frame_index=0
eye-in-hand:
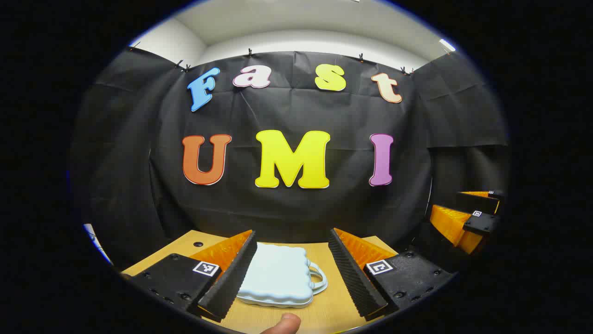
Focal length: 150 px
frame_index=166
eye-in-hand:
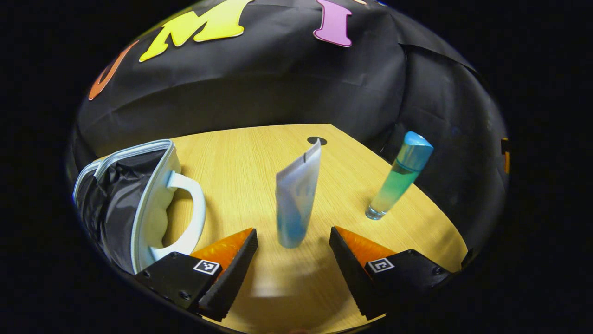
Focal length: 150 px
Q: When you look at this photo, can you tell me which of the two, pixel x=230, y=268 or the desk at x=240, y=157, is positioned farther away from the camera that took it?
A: the desk at x=240, y=157
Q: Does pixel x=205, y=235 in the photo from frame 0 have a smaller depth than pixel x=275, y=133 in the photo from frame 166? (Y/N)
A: N
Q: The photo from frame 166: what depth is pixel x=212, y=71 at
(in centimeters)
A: 26.1 cm
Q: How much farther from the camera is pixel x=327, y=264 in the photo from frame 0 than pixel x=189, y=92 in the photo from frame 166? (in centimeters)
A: 20.1 cm
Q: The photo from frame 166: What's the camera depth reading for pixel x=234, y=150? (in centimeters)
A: 29.5 cm
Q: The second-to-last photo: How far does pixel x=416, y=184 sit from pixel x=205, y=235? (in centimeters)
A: 119.7 cm
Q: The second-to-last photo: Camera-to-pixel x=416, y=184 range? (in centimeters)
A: 60.3 cm
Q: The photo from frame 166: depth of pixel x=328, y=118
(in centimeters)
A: 48.8 cm
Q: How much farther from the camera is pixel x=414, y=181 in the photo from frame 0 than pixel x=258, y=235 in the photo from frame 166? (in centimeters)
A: 46.3 cm
